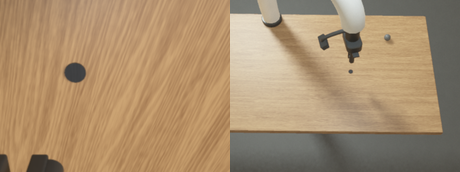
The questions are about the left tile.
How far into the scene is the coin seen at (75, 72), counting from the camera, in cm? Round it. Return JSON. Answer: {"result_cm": 22}
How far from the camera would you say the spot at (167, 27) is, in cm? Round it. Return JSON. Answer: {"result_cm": 20}
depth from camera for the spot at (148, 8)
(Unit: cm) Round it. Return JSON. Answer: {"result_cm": 20}
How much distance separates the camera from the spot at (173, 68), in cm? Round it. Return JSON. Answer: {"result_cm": 22}
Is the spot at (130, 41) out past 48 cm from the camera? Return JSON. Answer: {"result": false}
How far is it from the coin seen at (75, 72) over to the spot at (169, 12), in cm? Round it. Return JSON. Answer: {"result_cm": 9}
